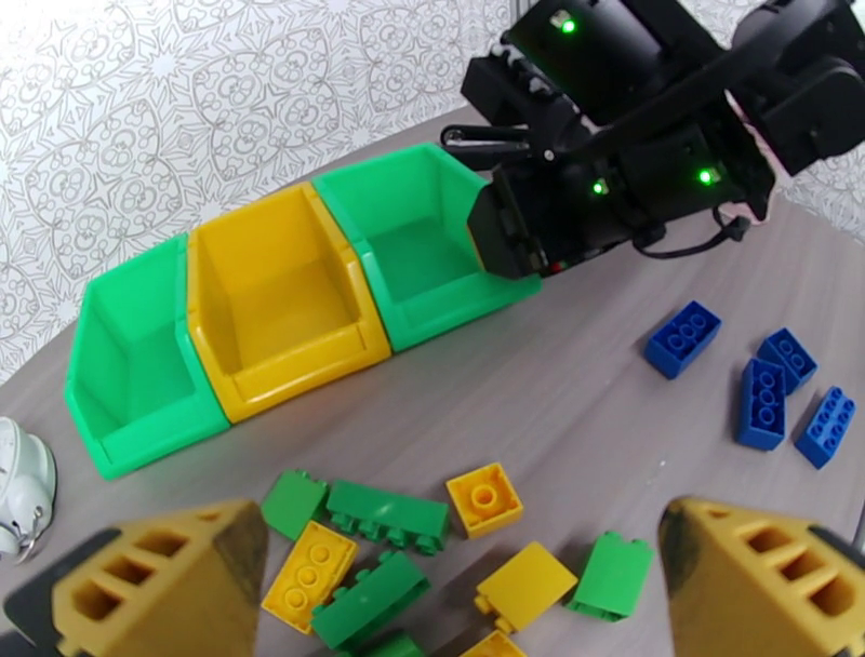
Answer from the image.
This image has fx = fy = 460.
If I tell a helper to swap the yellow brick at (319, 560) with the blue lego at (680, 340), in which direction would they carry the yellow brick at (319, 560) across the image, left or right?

Right

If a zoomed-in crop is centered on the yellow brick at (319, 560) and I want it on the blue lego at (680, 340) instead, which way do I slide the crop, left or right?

Right

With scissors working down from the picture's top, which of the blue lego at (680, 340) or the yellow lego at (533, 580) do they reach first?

The blue lego

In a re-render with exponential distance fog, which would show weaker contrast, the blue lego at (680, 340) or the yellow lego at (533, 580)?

The blue lego

